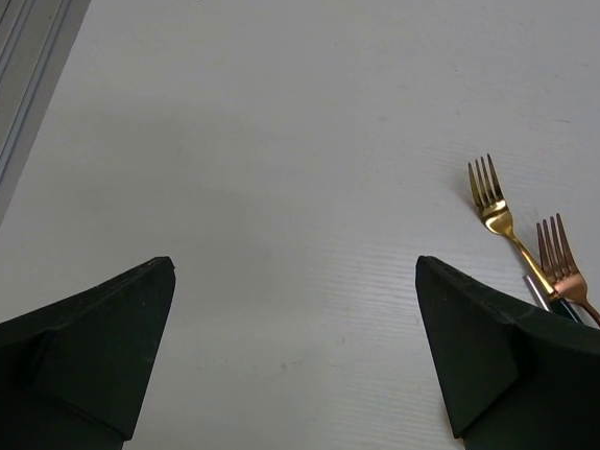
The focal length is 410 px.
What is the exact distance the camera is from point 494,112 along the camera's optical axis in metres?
0.322

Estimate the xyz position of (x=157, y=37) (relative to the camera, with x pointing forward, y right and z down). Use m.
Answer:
(0.326, -0.115, -0.151)

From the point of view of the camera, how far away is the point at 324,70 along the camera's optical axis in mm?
325

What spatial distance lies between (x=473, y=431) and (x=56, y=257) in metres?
0.262

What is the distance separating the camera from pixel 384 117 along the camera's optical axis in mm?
315

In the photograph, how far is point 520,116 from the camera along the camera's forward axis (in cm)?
32.3

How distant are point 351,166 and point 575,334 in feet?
0.767

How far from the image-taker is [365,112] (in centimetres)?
31.5

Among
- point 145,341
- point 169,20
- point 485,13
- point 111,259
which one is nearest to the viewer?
point 145,341

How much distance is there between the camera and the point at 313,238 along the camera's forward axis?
28.0 centimetres

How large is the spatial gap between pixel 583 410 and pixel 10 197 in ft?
1.135

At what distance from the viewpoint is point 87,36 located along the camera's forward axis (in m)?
0.322

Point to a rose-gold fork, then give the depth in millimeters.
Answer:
[558, 256], 281 millimeters

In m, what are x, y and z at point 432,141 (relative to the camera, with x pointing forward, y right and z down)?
(0.310, 0.102, -0.064)

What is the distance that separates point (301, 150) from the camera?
11.85 inches

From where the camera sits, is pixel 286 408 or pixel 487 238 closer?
pixel 286 408

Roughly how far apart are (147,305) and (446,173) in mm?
242

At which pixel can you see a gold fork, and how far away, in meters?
(489, 199), 0.291 meters

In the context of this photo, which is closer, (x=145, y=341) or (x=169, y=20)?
(x=145, y=341)
